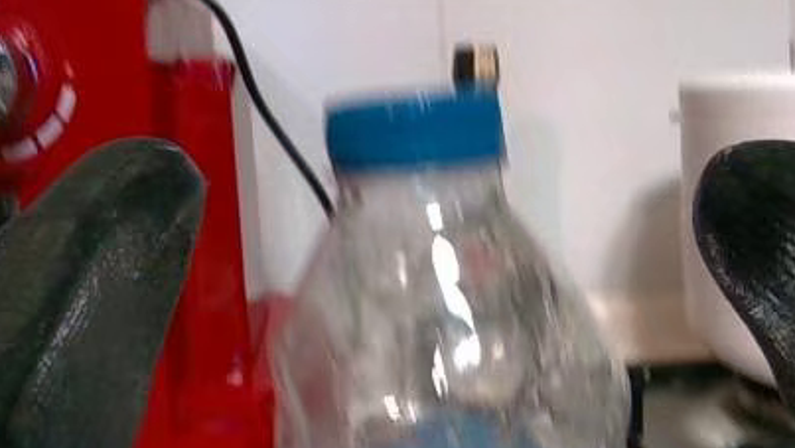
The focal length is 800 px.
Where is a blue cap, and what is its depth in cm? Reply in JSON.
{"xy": [448, 127], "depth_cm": 12.9}
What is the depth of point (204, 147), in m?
0.42
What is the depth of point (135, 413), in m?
0.08
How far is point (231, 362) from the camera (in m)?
0.42
